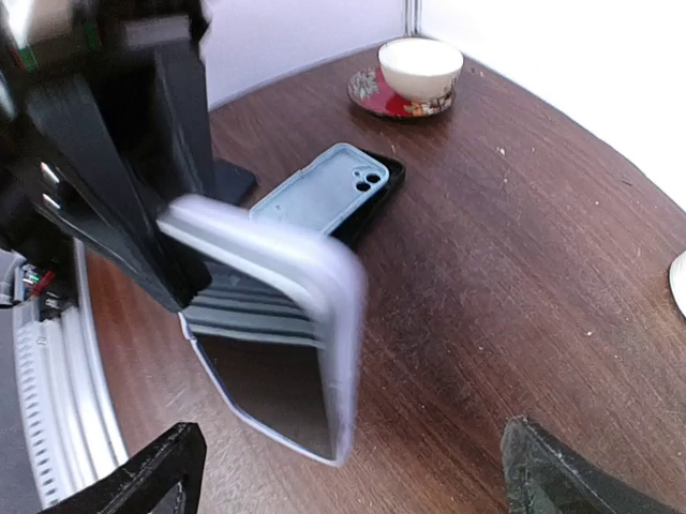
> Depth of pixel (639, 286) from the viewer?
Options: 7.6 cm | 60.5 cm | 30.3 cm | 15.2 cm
30.3 cm
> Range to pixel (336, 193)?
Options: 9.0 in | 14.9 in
14.9 in
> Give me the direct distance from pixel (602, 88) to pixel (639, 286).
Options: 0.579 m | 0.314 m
0.314 m
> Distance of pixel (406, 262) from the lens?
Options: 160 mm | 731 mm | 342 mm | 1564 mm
342 mm
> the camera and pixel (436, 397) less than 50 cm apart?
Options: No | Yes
Yes
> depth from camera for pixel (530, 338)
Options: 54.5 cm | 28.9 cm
28.9 cm
